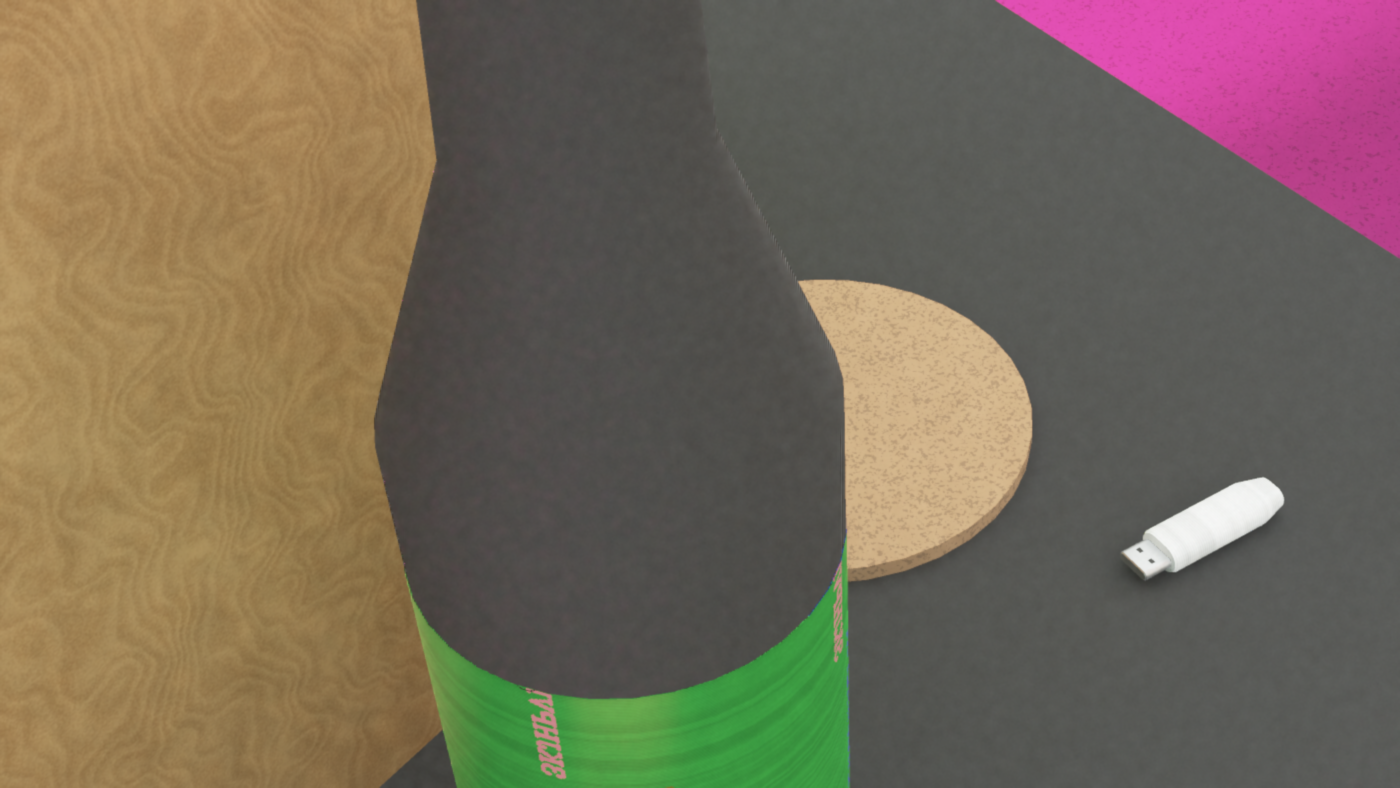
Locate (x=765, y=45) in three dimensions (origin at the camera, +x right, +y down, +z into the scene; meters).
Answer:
(0.019, -0.100, 0.555)

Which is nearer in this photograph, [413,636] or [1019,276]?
[413,636]

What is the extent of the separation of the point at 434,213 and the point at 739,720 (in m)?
0.078

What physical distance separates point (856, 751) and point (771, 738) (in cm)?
12.0

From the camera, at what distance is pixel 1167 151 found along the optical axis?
0.507 meters

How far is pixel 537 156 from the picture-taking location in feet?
0.661

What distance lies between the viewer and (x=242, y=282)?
28.8 cm

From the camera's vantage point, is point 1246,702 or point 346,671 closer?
point 346,671

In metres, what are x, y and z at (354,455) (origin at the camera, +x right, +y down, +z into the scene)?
(-0.058, 0.010, 0.326)

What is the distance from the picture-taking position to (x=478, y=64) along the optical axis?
19.7 cm

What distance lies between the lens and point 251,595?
319 mm

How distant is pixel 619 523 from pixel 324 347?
0.339 ft

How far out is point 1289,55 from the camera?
66.66 inches

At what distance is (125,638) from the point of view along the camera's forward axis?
0.300m

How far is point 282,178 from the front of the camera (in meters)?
0.286

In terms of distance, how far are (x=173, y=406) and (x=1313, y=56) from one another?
61.41 inches

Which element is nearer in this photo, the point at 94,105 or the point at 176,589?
the point at 94,105

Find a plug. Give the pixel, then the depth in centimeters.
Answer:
(1204, 528), 39.9 centimeters
